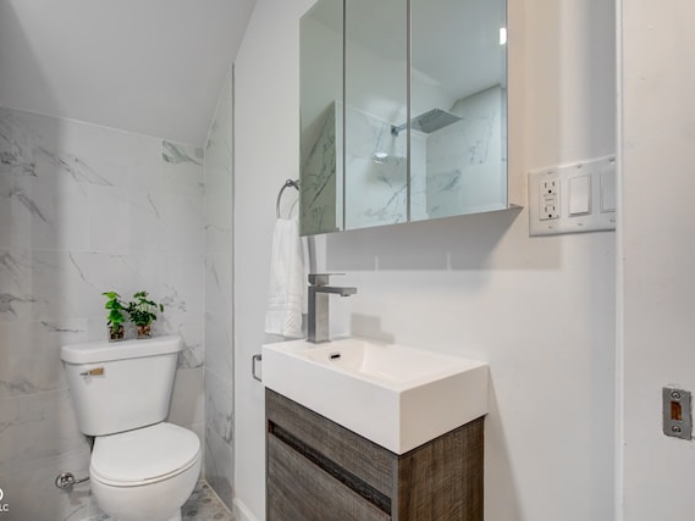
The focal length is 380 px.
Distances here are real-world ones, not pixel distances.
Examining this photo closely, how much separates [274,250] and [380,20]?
2.68 ft

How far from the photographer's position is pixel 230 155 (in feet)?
6.36

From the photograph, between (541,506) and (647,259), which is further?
(541,506)

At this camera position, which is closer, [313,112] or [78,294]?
[313,112]

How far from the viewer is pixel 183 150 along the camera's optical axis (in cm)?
216

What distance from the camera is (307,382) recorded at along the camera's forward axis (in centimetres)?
91

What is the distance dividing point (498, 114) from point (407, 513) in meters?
0.82

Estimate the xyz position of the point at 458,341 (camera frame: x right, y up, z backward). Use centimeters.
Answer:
(27, -20, -93)

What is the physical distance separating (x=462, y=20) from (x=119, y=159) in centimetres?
182

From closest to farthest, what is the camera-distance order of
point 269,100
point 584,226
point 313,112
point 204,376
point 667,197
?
point 667,197, point 584,226, point 313,112, point 269,100, point 204,376

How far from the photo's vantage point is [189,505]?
1934mm

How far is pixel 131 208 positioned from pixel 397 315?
164 centimetres

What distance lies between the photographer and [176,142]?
213 cm

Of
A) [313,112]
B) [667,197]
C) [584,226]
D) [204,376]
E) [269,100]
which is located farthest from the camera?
[204,376]

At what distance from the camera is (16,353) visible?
5.49 ft

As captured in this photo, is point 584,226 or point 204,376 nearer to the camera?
point 584,226

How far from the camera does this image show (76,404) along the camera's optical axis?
172cm

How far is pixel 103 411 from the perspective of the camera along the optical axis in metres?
1.71

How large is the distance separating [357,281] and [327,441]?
1.65ft

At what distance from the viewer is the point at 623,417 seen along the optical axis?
0.56 meters

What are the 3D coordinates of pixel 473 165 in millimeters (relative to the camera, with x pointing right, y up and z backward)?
(283, 215, -852)

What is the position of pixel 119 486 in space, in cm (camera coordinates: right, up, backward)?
(-81, -80, -133)

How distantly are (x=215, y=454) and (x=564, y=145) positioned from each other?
2166 millimetres
